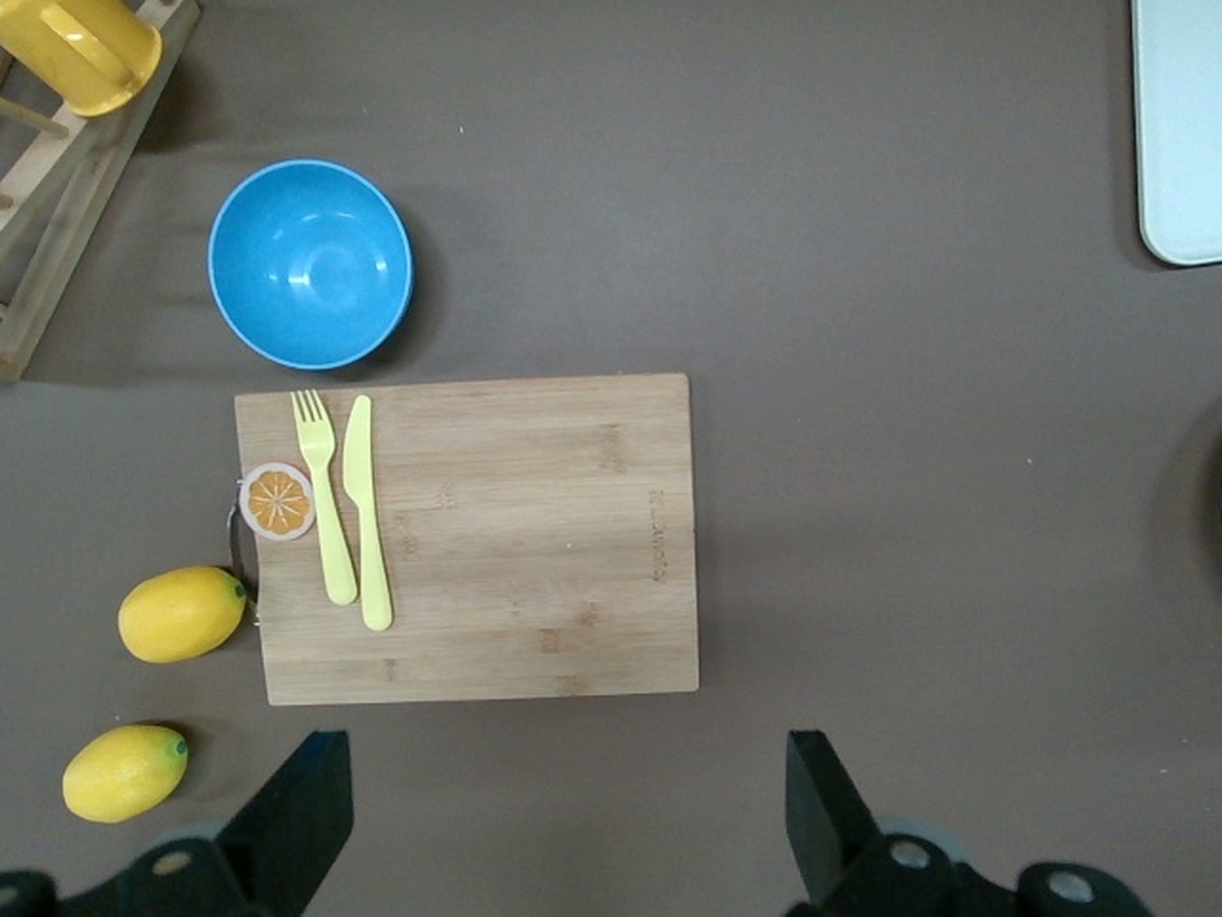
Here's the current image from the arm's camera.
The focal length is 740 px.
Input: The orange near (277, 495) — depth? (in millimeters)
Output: Its depth is about 539 mm.
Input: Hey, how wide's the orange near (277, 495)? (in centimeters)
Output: It's about 5.5 cm across.
